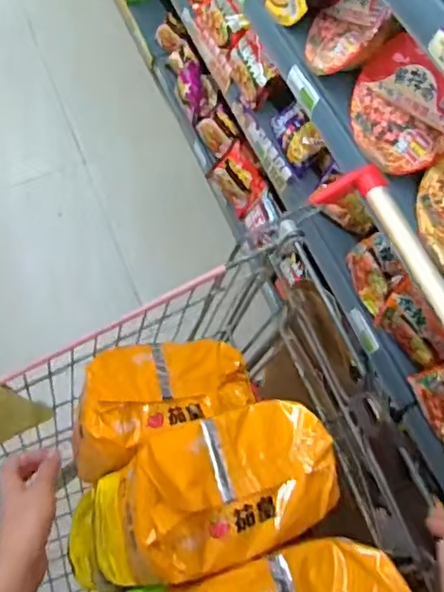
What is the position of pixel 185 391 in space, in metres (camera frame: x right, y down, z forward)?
(-0.047, 0.114, 0.769)

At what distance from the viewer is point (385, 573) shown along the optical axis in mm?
621

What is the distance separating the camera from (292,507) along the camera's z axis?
646mm

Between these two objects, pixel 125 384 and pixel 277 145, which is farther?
pixel 277 145

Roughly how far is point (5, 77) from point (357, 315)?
4.077ft

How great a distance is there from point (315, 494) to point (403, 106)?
488 millimetres

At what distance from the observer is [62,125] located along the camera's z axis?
164.0 centimetres

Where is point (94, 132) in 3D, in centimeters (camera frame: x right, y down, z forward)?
(-36.6, -47.0, 167.8)

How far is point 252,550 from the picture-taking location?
0.626 m

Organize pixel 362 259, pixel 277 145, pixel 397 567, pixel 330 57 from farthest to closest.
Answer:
pixel 277 145, pixel 362 259, pixel 330 57, pixel 397 567

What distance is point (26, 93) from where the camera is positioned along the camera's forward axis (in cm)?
164.5

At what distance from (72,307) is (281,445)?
0.984 metres

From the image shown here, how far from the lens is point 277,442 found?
65.4 centimetres

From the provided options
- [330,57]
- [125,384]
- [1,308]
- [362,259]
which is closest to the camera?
[125,384]

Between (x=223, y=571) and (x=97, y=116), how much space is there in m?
1.396

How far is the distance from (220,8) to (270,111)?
261 millimetres

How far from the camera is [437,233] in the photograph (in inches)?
30.37

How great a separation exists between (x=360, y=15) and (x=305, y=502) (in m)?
0.625

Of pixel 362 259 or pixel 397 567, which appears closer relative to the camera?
pixel 397 567

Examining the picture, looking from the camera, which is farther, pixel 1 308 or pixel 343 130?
pixel 1 308

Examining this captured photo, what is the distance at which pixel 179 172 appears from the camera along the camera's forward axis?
1719 millimetres

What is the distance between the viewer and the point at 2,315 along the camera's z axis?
1519 millimetres

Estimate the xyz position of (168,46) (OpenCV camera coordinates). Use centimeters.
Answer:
(-14.7, -67.7, 157.3)
